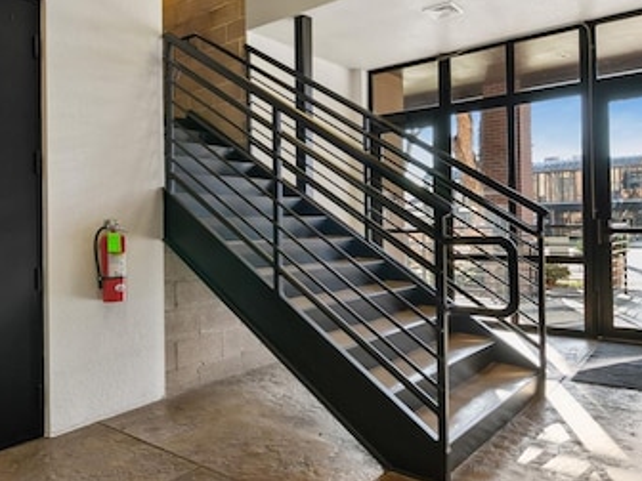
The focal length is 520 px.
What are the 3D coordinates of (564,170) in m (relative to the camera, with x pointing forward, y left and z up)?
(5.05, -2.37, 0.69)

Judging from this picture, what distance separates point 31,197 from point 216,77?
2.40 meters

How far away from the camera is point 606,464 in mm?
2512

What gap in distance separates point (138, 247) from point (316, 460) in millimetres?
1725

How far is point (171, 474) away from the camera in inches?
98.4

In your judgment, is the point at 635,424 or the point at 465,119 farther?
the point at 465,119

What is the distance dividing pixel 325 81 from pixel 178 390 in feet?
12.6

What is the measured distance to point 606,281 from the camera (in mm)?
4869

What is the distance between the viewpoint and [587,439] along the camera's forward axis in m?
2.80

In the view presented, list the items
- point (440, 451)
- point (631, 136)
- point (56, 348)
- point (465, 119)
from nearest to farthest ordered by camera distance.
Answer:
point (440, 451) < point (56, 348) < point (631, 136) < point (465, 119)

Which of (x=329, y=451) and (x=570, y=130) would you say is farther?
(x=570, y=130)

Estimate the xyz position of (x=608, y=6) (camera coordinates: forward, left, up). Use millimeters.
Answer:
(4477, -2513, 2053)

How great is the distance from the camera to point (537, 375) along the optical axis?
3515mm

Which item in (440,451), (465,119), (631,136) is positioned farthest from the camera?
(465,119)

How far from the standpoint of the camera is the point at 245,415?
3.26 meters

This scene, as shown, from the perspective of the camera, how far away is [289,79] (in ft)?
16.7

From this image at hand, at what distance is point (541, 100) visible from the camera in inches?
202

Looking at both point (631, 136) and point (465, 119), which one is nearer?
point (631, 136)

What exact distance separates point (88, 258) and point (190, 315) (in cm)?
92

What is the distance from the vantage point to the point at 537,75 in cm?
517

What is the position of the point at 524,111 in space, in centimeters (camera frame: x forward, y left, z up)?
(525, -207, 132)

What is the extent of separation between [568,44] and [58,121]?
4.57m

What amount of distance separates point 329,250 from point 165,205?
4.17 ft
